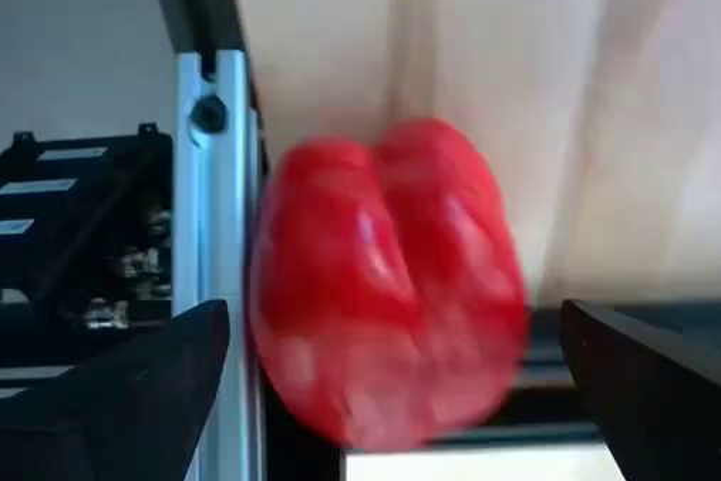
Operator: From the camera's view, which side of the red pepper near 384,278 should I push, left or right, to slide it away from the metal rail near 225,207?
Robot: left
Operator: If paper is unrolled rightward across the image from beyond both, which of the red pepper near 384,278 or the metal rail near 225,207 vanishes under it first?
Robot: the metal rail
